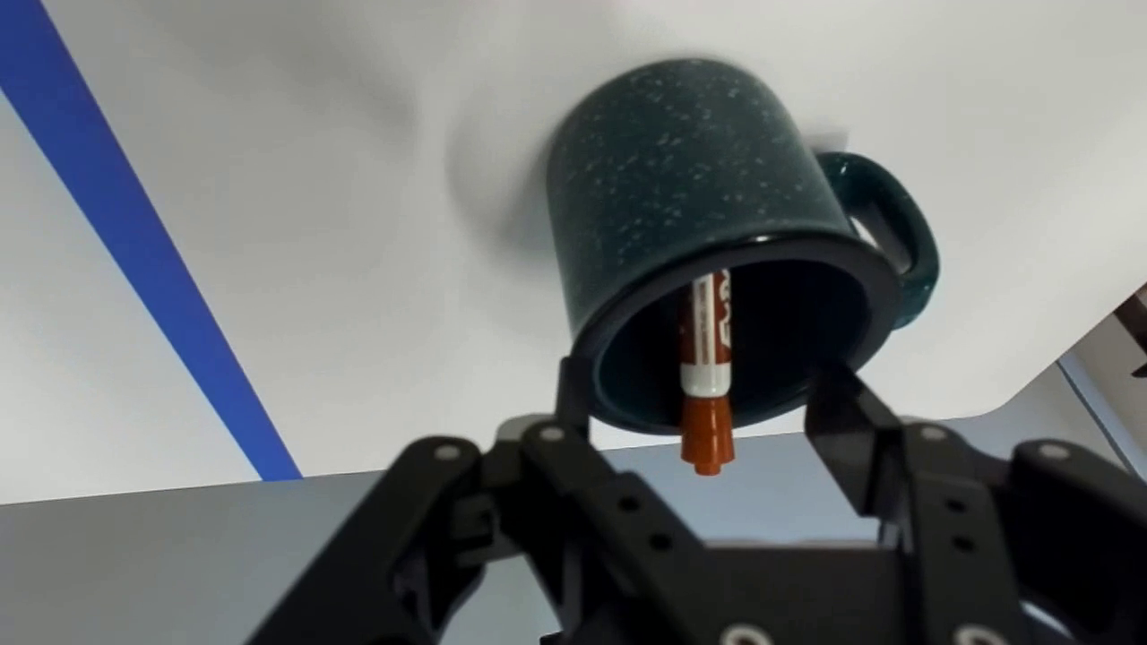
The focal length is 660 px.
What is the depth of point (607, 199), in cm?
19.5
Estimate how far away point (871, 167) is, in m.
0.244
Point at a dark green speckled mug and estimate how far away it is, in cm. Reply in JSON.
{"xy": [691, 189], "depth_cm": 17.9}
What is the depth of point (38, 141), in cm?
21.1
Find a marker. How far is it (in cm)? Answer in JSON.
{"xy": [706, 341], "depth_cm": 21.7}
